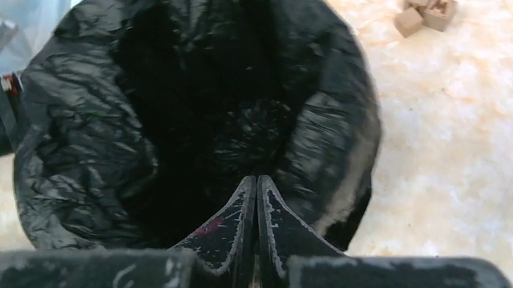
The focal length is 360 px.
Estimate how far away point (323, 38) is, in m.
0.23
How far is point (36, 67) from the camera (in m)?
0.25
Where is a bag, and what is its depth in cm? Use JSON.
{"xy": [197, 81], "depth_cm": 31.8}
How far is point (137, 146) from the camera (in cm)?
25.0
